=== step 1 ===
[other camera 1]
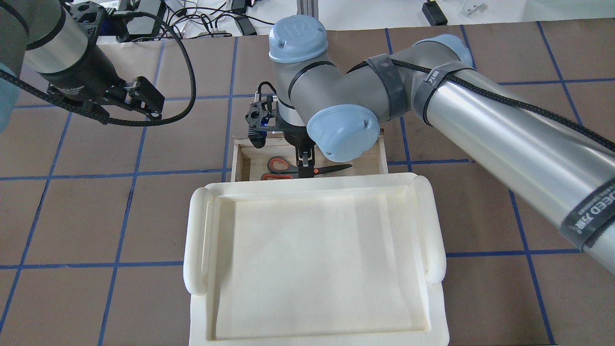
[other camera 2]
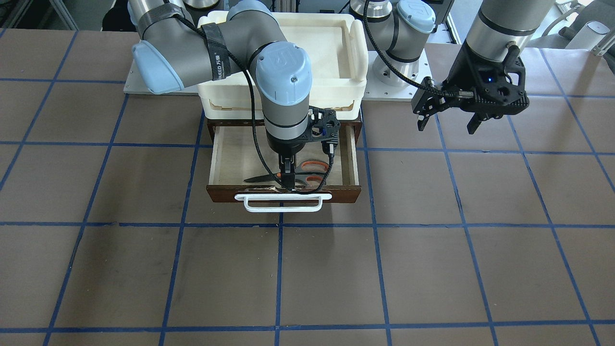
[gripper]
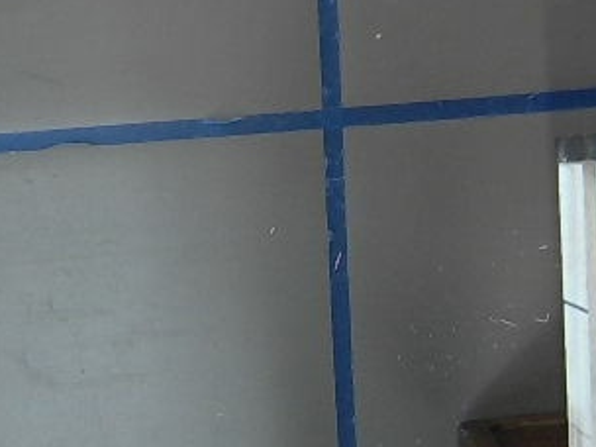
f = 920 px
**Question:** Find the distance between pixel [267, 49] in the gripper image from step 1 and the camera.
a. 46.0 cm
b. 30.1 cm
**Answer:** a

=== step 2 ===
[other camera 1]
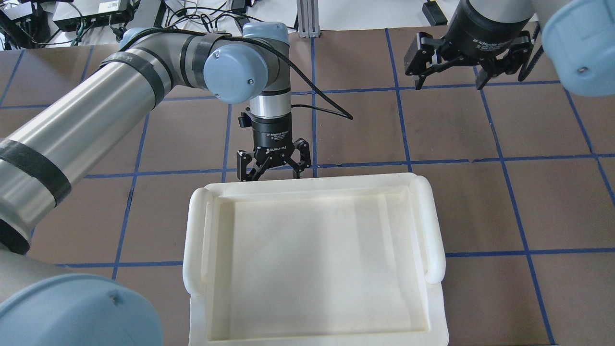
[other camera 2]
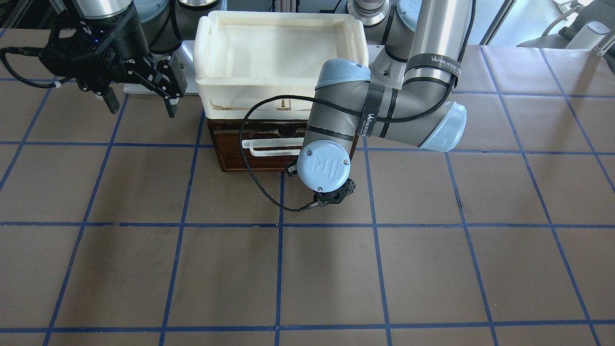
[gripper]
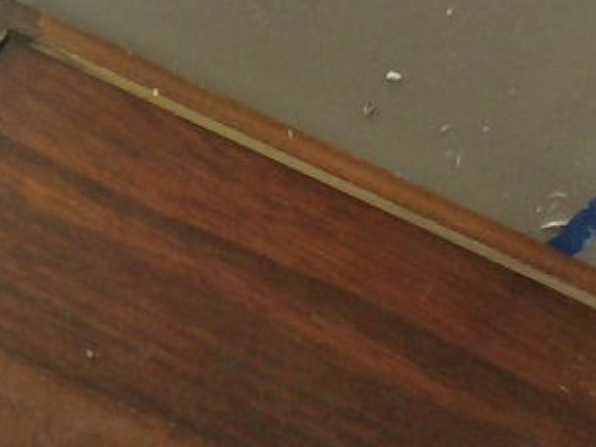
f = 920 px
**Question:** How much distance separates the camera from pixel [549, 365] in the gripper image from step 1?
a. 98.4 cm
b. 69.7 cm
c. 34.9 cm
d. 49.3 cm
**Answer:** d

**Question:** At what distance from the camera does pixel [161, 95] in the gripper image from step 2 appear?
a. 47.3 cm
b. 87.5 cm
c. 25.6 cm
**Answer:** c

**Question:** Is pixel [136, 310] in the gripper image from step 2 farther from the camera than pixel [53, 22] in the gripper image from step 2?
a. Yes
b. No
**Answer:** b

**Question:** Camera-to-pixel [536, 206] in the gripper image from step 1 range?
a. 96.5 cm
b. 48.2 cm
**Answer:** b

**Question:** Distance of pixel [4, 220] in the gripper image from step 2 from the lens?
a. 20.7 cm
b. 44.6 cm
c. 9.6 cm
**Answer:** a

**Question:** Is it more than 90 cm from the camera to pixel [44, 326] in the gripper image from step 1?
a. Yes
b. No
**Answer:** b

